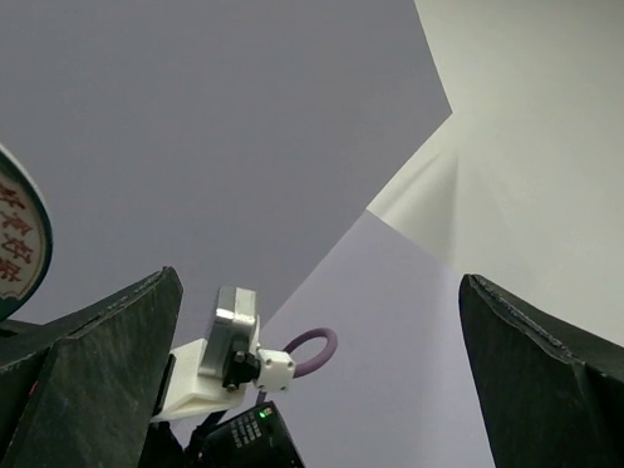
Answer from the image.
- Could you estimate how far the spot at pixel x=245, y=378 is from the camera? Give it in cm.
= 26.3
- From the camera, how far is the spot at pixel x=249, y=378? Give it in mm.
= 262
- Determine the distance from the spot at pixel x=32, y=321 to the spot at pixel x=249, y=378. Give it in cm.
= 68.3
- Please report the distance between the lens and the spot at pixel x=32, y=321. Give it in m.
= 0.803
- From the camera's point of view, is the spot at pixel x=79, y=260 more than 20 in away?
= yes
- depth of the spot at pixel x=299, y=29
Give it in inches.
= 33.1
